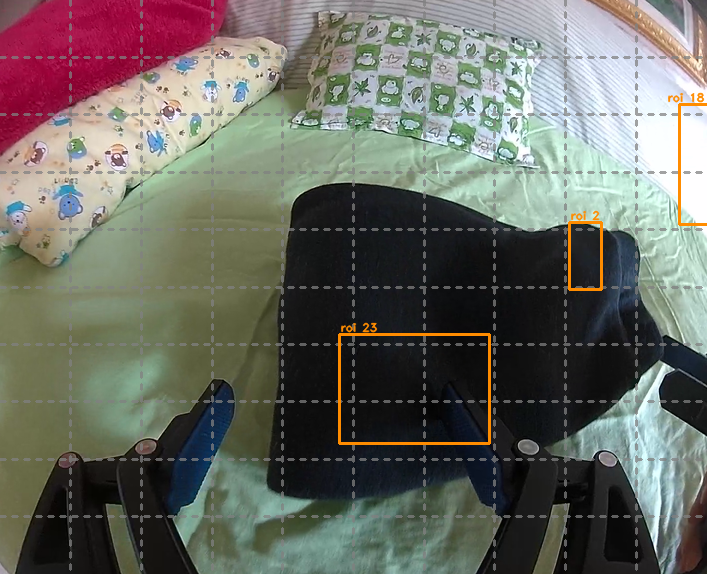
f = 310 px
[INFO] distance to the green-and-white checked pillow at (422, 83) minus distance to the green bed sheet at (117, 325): 178 millimeters
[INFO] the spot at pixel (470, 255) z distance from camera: 149 millimeters
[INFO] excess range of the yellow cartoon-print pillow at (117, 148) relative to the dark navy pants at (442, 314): 94 millimeters
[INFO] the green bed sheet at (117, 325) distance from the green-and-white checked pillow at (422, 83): 432 millimeters
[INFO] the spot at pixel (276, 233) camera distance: 241 millimeters
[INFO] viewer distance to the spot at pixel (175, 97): 286 millimeters
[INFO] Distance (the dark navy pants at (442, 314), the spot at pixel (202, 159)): 337 millimeters
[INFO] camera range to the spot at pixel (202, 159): 323 millimeters
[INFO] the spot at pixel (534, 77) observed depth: 354 millimeters
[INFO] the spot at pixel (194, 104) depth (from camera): 309 millimeters
